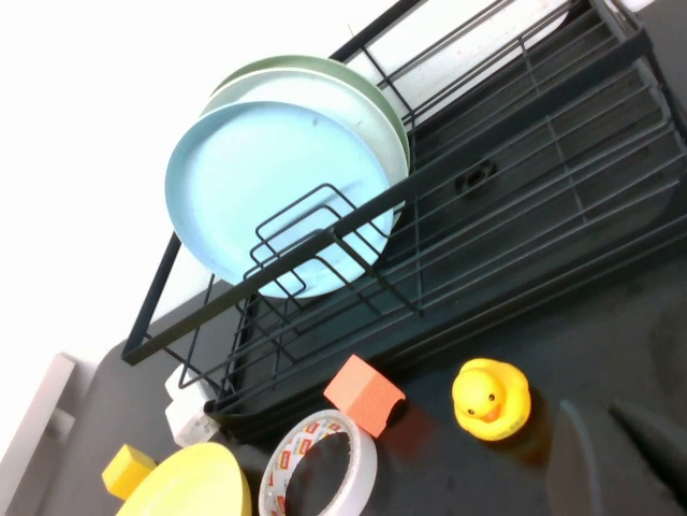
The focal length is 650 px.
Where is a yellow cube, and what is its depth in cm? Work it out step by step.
Position in the image: (130, 467)
Edges: (113, 460), (139, 483)
Span in pixels = √((139 - 113)² + (483 - 460)²) = 35 px
True span ≈ 3.3 cm
Distance = focal length · true span / span in pixels = 650 · 3.3 / 35 = 61.3 cm
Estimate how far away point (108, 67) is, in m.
0.678
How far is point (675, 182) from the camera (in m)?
0.403
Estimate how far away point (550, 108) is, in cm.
35.2
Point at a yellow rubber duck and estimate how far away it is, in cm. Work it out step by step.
Position in the image: (492, 402)
Edges: (491, 360), (491, 440)
Span in pixels = 440 - 360 = 80 px
True span ≈ 4.7 cm
Distance = focal length · true span / span in pixels = 650 · 4.7 / 80 = 38.2 cm
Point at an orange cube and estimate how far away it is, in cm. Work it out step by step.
Position in the image: (359, 391)
Edges: (337, 373), (389, 415)
Span in pixels = √((389 - 337)² + (415 - 373)²) = 67 px
True span ≈ 4.7 cm
Distance = focal length · true span / span in pixels = 650 · 4.7 / 67 = 45.6 cm
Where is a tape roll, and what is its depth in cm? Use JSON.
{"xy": [325, 424], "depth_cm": 10.2}
